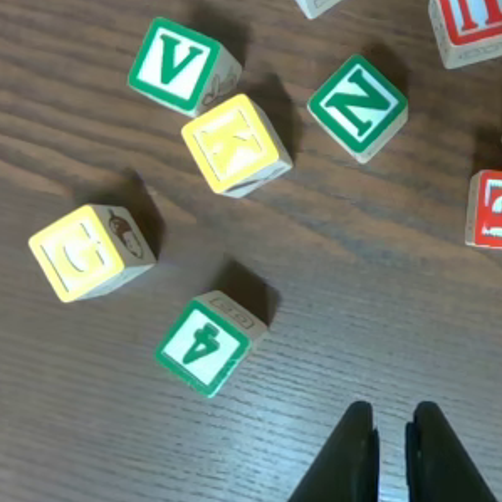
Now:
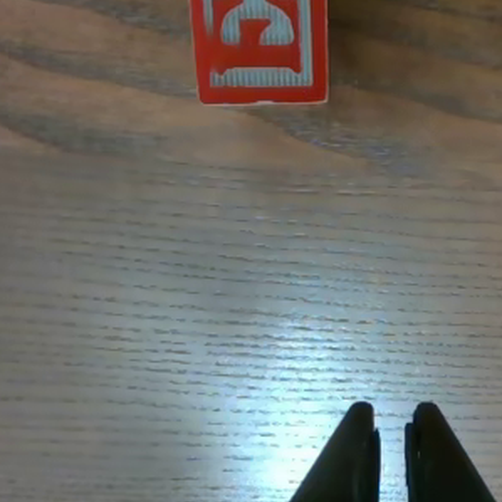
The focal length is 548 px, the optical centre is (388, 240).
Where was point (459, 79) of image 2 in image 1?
out of view
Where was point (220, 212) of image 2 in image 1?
[451, 311]
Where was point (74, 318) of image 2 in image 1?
[346, 367]
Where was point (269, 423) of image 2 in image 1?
hidden
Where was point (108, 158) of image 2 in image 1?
[391, 269]
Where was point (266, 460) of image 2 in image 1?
hidden
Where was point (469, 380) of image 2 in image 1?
out of view
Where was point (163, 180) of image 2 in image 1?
[421, 286]
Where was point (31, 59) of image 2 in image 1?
[362, 207]
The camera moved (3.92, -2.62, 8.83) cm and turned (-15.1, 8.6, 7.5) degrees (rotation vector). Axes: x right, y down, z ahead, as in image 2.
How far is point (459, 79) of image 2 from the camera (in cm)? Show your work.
Same point in image 1: out of view, so can't triangulate
Depth by eye: about 15.7 cm
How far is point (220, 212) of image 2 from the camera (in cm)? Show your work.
Same point in image 1: (451, 311)
Lens distortion: small
With the camera's turn undone = (451, 311) rotated by (15.1, -8.6, -7.5) degrees = (367, 162)
Parallax in x = 367 - 220 = 147 px
Pixels from centre = 367 - 388 = -21 px
Depth = (focal length * move right - pixels from centre * move ahead) / parallax = (548 * 3.92 - (-21) * 8.83) / 147 = (2148.16 - (-185.43)) / 147 = 2333.59 / 147 = 15.9 cm
